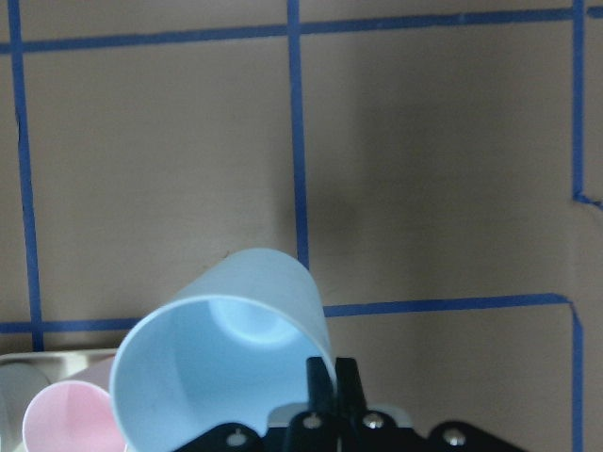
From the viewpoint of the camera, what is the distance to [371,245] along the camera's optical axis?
384mm

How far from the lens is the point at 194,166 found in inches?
14.99

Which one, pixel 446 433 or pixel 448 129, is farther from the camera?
pixel 448 129

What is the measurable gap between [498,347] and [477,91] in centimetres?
22.5

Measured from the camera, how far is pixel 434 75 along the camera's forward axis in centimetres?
37.4

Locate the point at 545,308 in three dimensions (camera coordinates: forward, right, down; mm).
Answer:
(385, 214, 71)

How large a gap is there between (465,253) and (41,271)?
37.5cm

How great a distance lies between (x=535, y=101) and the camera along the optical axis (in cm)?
37.5

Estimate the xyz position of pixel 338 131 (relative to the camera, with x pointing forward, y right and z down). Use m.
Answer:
(0.378, 0.030, -0.083)

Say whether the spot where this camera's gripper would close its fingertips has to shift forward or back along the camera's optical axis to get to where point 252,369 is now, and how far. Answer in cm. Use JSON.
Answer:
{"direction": "forward", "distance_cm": 4.1}

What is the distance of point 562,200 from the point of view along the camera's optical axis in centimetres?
38.0

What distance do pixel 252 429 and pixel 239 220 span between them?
0.931 ft

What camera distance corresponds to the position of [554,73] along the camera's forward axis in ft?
1.226

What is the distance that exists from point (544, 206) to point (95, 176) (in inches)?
15.44

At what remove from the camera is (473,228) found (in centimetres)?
38.2

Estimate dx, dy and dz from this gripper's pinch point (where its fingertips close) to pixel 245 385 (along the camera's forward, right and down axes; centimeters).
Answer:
(3.2, -3.8, 1.2)

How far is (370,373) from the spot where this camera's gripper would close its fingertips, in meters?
0.245

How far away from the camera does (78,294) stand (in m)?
0.388

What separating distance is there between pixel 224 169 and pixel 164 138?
0.059 meters

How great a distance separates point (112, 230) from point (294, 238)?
160 millimetres

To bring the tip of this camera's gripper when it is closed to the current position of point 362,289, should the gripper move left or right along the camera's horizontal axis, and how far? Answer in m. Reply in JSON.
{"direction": "right", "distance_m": 0.039}

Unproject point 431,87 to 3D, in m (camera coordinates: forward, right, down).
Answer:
(0.375, 0.109, -0.121)

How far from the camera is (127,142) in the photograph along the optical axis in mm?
380
